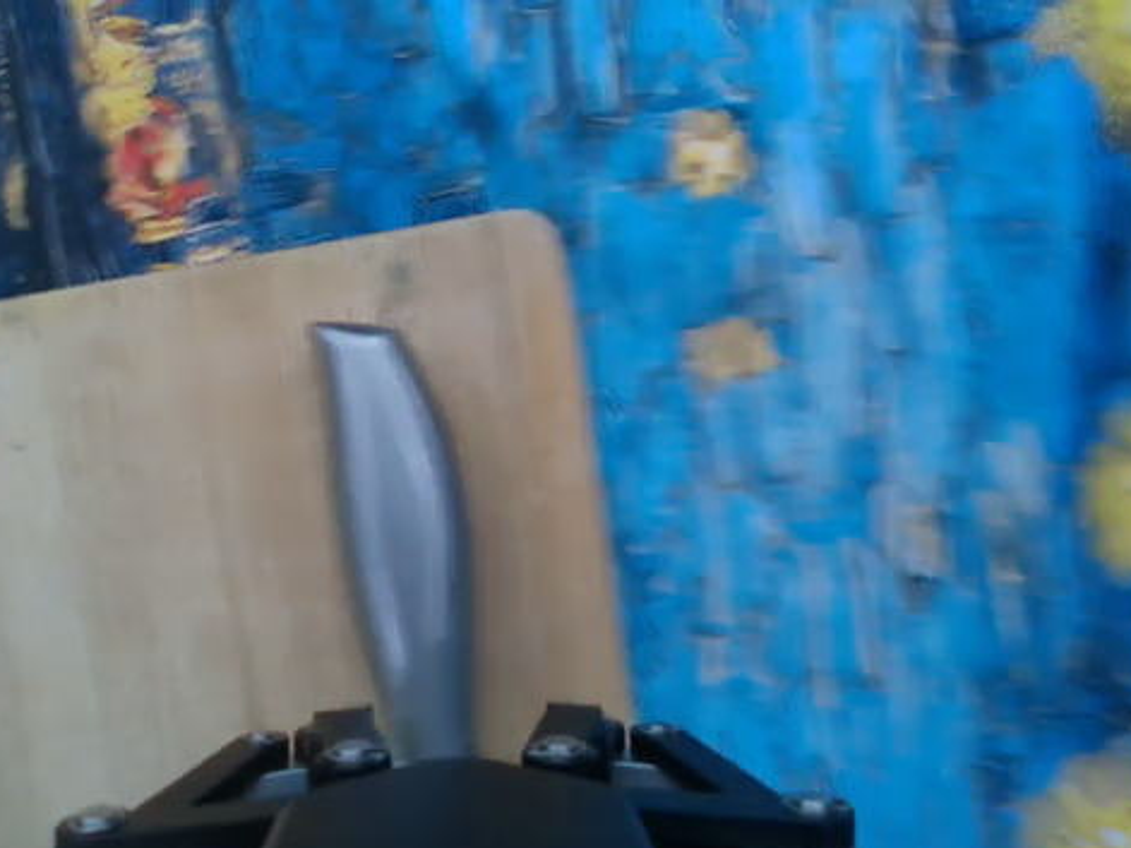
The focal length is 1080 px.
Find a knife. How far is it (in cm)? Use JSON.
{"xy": [392, 455], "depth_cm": 25.9}
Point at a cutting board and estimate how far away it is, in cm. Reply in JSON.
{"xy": [25, 556], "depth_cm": 28.2}
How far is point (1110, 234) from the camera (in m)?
0.291
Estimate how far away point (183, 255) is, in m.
0.292
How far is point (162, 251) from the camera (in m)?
0.292
